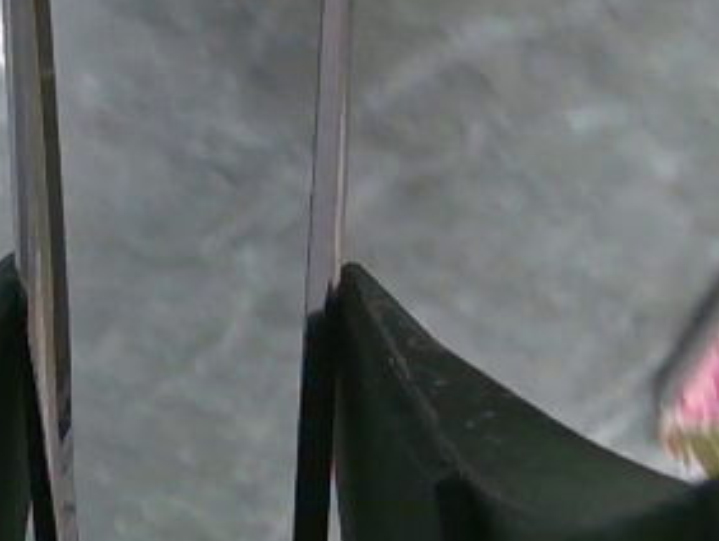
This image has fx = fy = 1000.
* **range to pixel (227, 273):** 28 centimetres
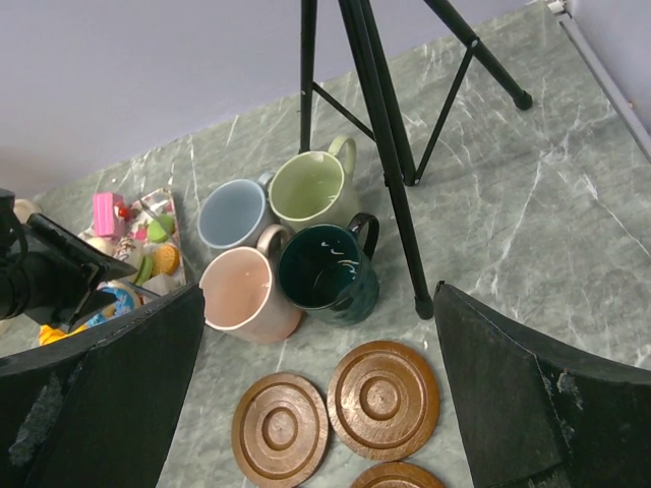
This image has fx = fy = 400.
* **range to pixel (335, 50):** 58 centimetres
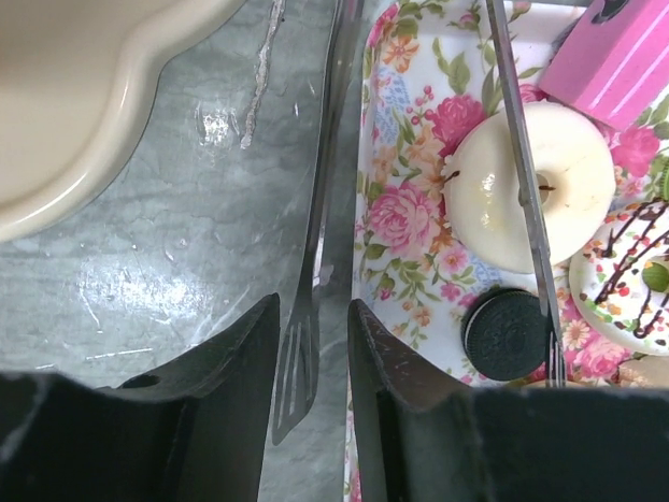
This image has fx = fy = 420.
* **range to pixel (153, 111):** 17 centimetres
